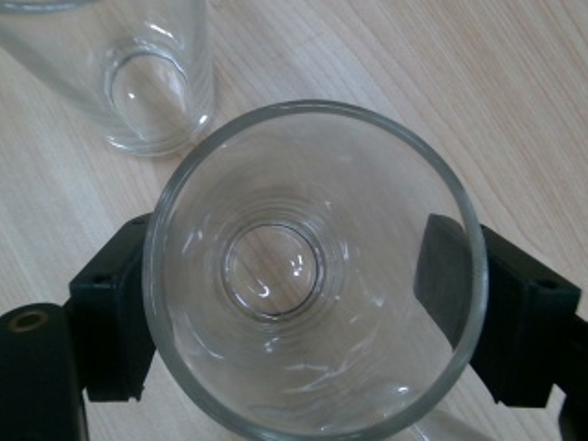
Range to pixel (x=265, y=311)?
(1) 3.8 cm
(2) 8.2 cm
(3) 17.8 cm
3
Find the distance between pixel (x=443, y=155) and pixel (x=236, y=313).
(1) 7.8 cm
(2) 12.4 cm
2
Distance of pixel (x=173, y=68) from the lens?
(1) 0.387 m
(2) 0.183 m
2
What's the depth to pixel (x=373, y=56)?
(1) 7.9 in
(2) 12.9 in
1
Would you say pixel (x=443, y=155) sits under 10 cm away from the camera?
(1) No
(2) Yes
1
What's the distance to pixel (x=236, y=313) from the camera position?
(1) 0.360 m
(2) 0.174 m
2
